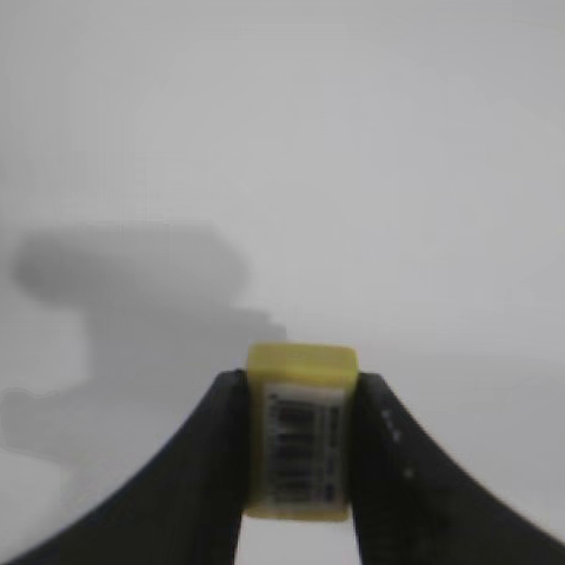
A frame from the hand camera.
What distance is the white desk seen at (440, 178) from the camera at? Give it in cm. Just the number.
19.8
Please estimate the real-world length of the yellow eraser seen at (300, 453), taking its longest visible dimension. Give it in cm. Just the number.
3.4
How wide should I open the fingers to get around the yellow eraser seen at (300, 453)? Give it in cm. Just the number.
1.8
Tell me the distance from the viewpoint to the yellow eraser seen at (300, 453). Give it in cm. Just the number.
10.9
